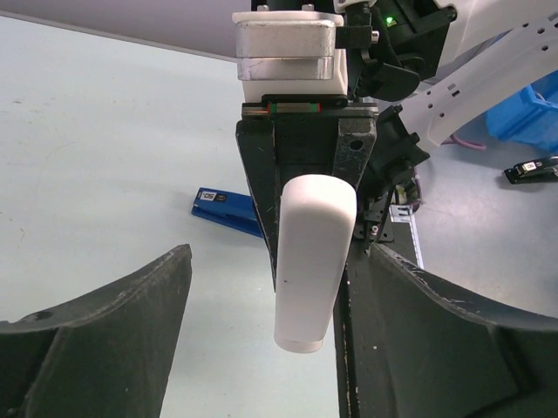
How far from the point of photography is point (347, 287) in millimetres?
477

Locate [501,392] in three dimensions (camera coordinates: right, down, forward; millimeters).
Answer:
(40, 33, 62)

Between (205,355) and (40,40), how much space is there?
55.9 centimetres

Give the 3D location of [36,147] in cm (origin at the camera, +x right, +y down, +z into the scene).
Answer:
(-33.6, -8.8, 46.1)

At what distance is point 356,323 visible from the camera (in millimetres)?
456

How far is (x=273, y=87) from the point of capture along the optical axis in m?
0.18

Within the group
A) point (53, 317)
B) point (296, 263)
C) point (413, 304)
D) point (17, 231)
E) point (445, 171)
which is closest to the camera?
point (53, 317)

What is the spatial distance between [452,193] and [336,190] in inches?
22.55

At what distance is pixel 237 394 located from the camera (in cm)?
38.3

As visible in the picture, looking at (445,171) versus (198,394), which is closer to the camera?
(198,394)

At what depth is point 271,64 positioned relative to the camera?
148 millimetres

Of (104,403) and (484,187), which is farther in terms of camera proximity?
(484,187)

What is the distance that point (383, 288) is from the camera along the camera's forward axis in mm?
132

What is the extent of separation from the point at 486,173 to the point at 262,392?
581 millimetres

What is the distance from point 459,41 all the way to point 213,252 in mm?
354

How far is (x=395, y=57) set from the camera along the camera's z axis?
0.824ft

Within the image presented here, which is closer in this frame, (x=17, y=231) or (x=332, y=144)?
(x=332, y=144)

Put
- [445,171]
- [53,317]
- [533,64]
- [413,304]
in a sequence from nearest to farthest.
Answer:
[53,317] < [413,304] < [533,64] < [445,171]

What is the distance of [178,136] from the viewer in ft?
1.73

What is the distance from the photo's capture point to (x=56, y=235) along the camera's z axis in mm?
414

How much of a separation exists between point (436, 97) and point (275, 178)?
0.31 m

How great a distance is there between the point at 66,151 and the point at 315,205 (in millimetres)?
477

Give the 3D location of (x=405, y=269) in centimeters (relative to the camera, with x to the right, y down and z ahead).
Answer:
(4.1, 1.9, 11.3)
